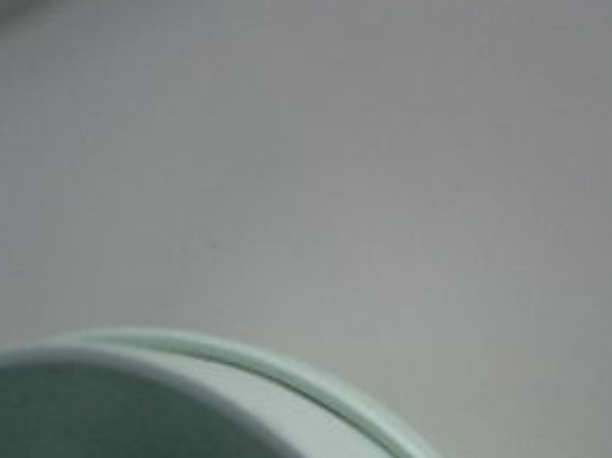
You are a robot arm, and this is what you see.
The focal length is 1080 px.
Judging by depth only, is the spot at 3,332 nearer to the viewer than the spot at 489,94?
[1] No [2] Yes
[1]
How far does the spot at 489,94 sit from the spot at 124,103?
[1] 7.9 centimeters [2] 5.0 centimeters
[1]
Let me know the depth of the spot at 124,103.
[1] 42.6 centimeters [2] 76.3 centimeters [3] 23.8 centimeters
[3]
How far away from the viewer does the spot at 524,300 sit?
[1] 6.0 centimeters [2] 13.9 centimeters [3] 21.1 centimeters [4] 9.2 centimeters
[3]
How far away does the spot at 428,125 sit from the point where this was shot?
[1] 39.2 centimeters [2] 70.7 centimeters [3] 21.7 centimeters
[3]
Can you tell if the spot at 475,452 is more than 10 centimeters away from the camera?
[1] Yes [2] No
[1]
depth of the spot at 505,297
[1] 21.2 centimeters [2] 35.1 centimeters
[1]
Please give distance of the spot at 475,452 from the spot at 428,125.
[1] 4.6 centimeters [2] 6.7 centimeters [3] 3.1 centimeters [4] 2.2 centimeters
[2]
